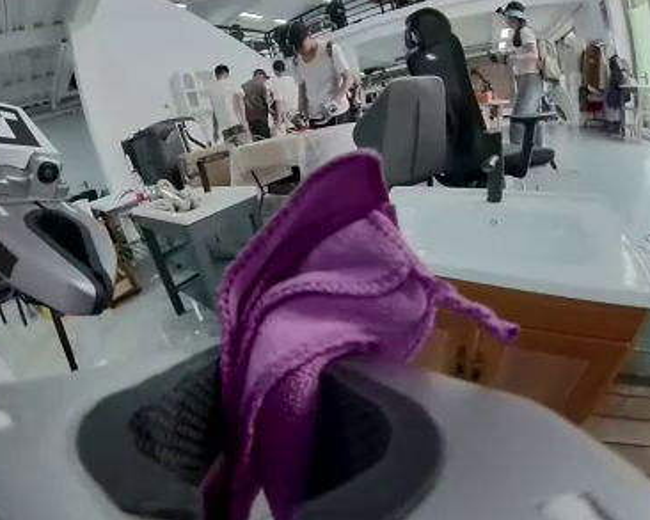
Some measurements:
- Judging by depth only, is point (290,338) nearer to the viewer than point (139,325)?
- yep
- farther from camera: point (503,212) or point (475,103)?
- point (475,103)
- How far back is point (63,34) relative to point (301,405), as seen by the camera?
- 52.2 inches
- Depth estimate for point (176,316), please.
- 65.8 inches
